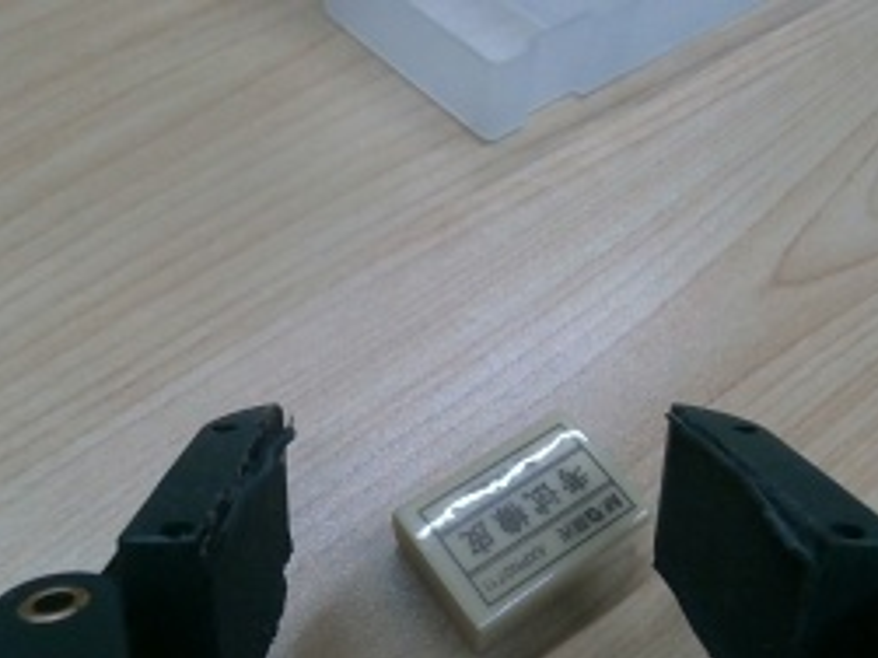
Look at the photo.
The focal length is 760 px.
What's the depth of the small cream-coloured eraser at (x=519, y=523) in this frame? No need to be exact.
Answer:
Roughly 11 centimetres.
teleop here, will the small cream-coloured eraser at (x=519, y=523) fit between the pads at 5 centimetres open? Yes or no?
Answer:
Yes.
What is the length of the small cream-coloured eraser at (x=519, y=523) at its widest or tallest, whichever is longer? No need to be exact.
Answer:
It comes to about 3 centimetres.
